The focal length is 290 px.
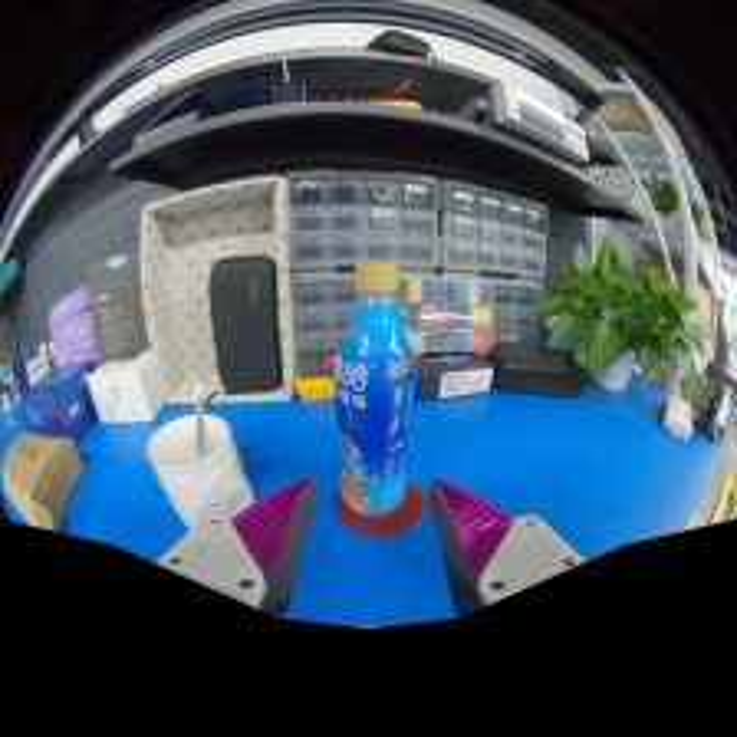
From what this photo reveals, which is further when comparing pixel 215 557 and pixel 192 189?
pixel 192 189

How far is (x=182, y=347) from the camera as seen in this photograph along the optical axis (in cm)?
46.1

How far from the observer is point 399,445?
21.7cm

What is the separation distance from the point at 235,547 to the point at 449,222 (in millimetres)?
560

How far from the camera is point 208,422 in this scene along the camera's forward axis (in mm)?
240

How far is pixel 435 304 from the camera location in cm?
49.3

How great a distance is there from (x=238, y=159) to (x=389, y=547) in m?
0.681

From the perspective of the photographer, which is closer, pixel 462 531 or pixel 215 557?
pixel 215 557

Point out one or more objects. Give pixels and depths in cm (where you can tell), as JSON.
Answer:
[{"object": "blue worktop", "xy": [133, 528]}, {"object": "leafy green plant", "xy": [626, 314]}, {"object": "white cup", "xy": [199, 465], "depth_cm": 17.6}, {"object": "blue bottle", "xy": [376, 403], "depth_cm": 19.0}]

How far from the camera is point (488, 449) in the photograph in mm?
340

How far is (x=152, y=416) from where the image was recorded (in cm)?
37.5

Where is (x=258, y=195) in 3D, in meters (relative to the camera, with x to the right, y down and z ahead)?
(-0.176, -0.269, 0.367)

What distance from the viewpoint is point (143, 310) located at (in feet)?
1.313

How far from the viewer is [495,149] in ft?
1.139

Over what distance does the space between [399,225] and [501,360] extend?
0.986ft

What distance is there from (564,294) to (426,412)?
15.30 inches

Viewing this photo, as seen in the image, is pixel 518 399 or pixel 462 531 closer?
pixel 462 531

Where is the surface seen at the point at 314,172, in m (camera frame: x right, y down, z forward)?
(-0.097, -0.334, 0.406)
